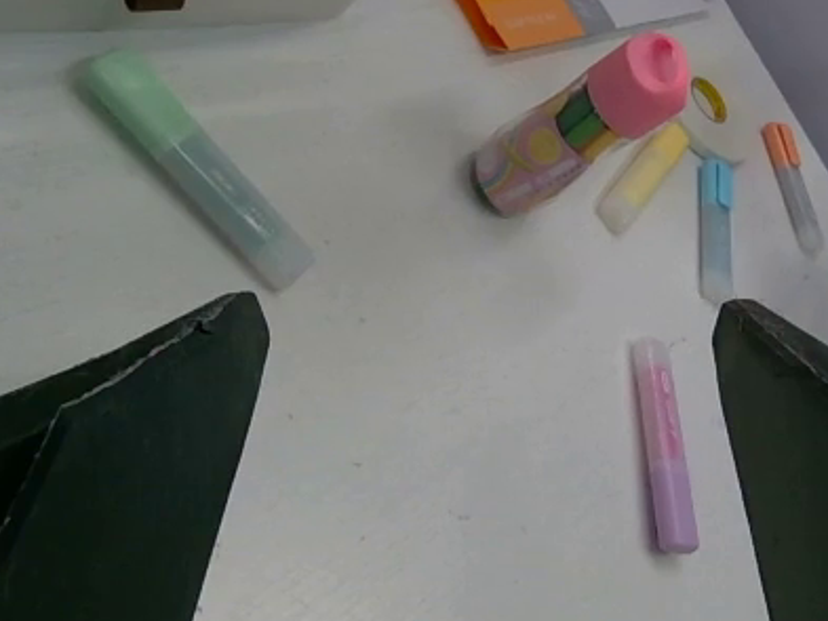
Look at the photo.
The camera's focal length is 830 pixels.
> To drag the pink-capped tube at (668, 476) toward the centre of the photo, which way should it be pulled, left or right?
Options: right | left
left
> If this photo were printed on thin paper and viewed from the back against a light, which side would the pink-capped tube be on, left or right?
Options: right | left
left
